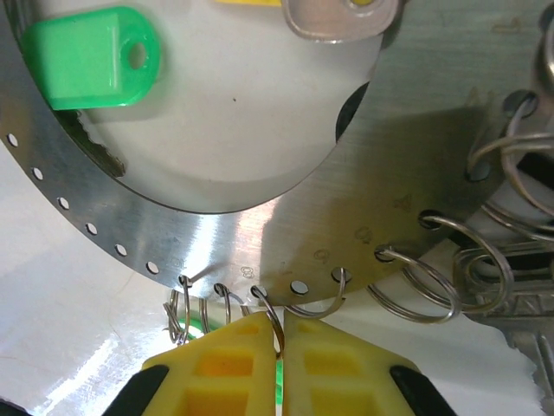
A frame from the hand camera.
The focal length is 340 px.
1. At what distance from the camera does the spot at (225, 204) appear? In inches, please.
3.5 in
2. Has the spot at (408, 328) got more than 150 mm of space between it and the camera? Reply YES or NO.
NO
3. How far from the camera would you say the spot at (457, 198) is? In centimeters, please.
6.0 cm
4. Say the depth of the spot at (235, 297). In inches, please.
3.7 in
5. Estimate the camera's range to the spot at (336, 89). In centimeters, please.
6.7 cm
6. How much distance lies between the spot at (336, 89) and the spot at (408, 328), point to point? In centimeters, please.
5.9 cm
